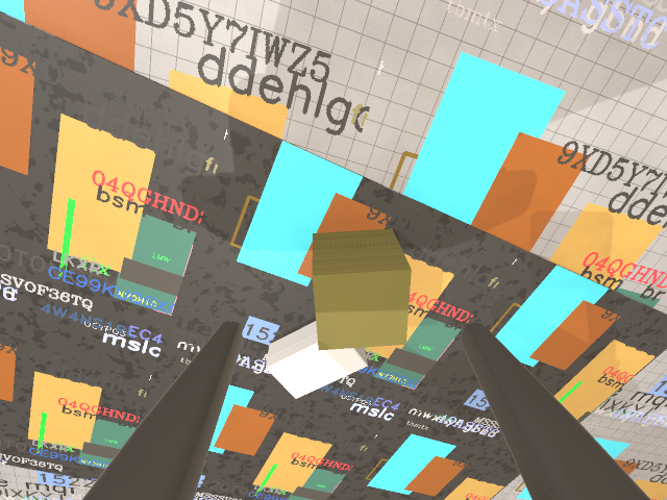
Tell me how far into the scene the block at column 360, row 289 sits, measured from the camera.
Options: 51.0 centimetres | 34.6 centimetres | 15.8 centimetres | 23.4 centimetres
15.8 centimetres
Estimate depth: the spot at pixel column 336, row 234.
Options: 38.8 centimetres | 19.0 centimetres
19.0 centimetres
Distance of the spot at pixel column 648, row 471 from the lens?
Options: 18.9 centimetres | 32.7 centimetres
32.7 centimetres
